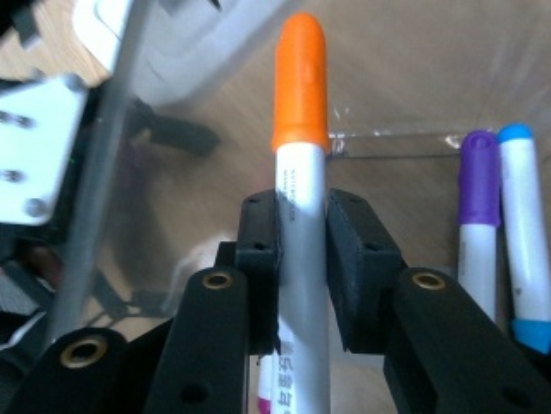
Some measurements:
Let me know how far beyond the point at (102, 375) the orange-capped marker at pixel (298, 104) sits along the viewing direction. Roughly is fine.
58 mm
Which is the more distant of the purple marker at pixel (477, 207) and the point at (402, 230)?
The point at (402, 230)
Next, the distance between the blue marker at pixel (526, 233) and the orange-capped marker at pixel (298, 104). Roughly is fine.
125 mm
